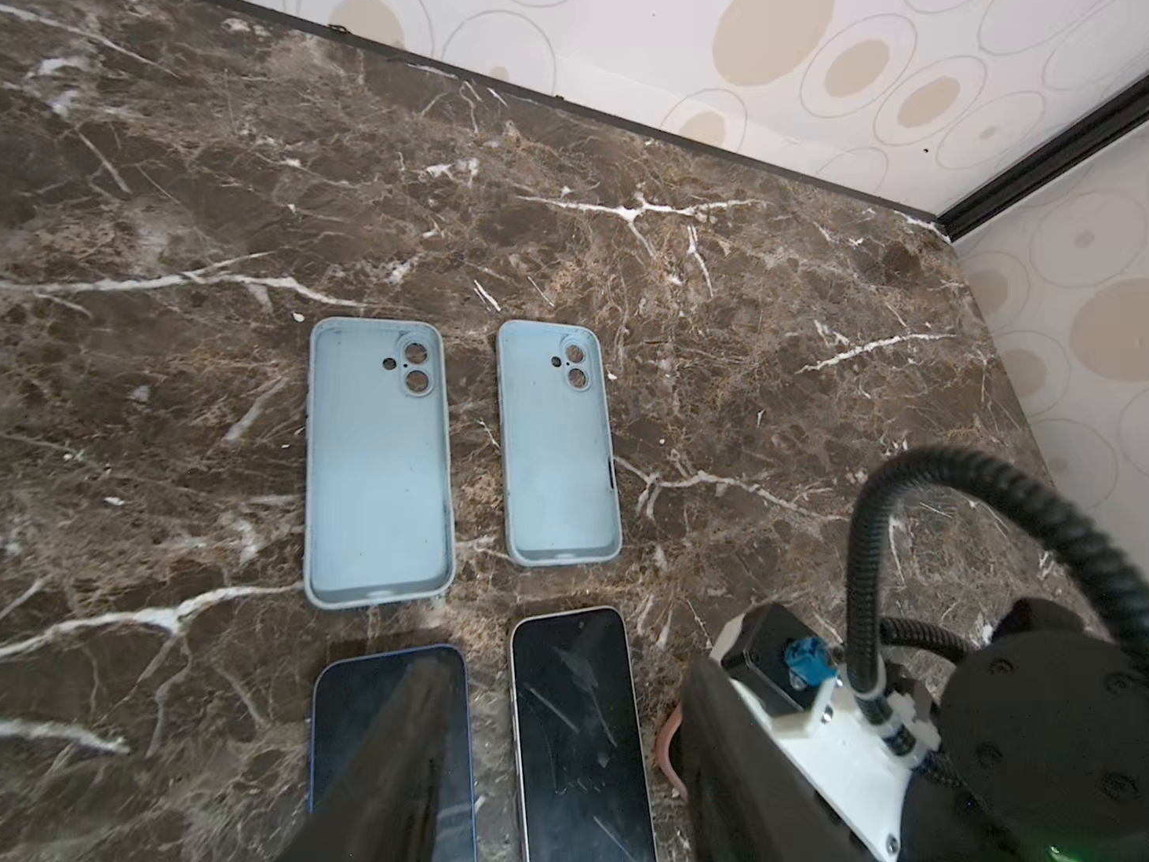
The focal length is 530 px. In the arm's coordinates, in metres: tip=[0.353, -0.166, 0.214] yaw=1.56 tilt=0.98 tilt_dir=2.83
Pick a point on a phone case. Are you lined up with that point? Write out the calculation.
Phone case: pixel (376, 407)
Going straight down, the gripper lands at: (388, 680)
Gap right in the image ~ -0.024 m
Gap up in the image ~ 0.132 m
Image right, in the arm's axes = (cos(yaw), sin(yaw)) = (cos(1.56), sin(1.56)) = (0.011, 1.000)
Image up, in the arm's axes = (-sin(yaw), cos(yaw)) = (-1.000, 0.011)
Move = gap right * image right + gap up * image up = -0.024 * (0.011, 1.000) + 0.132 * (-1.000, 0.011) = (-0.132, -0.023) m
Target = tip + move = (0.353, -0.166) + (-0.132, -0.023) = (0.221, -0.189) m
Length of the move = sqrt((-0.132)**2 + (-0.023)**2) = 0.134 m
Lined up (within 0.02 m)? 0.134 >= 0.02, so no
